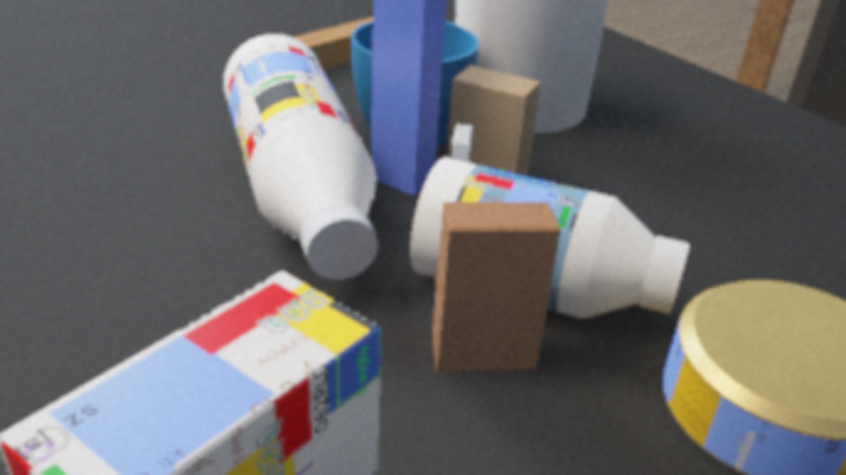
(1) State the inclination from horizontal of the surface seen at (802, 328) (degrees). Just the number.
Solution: 0
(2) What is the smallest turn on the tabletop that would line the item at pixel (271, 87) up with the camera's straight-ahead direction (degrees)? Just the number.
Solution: 19
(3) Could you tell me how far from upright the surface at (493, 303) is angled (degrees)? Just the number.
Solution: 0
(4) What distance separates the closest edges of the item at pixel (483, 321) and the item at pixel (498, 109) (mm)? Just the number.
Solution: 107
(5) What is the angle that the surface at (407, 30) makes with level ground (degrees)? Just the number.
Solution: 90
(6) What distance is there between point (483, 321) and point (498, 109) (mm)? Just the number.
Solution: 138
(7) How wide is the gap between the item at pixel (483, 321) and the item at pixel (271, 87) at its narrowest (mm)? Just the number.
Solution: 36
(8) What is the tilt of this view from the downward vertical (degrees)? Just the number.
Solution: 57
